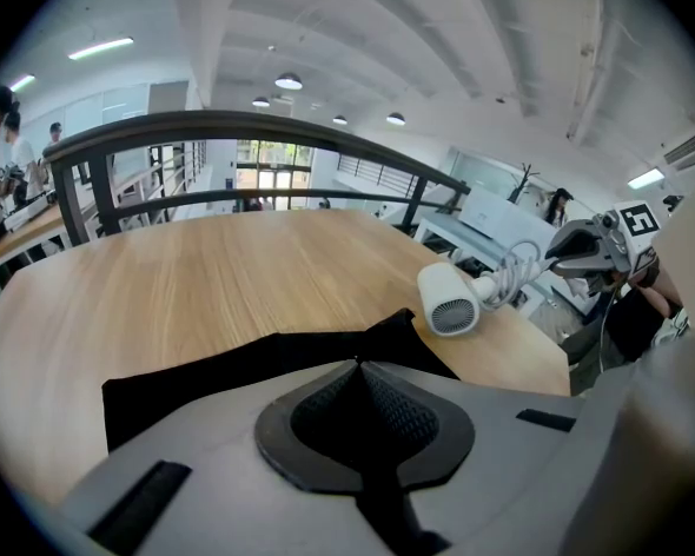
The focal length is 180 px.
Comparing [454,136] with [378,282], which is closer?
[378,282]

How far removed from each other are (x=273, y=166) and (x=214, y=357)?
24.267ft

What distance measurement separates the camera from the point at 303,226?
1.412 ft

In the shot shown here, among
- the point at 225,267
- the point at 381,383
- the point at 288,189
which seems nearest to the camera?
the point at 381,383

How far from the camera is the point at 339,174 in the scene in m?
7.041

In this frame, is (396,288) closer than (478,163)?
Yes

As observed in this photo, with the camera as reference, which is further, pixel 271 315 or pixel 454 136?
pixel 454 136

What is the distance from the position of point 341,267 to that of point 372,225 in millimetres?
288

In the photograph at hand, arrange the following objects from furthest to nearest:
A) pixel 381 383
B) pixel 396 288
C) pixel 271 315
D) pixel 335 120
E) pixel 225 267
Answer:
pixel 335 120
pixel 396 288
pixel 225 267
pixel 271 315
pixel 381 383

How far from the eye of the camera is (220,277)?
23.7 centimetres

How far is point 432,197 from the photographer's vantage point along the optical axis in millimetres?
4319

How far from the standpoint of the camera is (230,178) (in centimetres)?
493.0

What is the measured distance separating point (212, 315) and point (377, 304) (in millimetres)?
224

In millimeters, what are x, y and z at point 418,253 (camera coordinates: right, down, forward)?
(191, -65, 455)

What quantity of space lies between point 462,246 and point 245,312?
37.75 inches

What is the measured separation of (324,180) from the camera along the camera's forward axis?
6.911 m

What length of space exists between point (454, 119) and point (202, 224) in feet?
20.958

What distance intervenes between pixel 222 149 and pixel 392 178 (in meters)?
5.673

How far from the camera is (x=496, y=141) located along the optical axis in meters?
3.105

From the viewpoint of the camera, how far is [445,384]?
0.228 feet

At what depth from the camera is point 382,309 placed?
0.851 ft

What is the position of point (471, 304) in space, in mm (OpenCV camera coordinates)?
(165, 36, 206)

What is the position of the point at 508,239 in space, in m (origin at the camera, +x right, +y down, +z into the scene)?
(0.924, -0.216, 0.794)
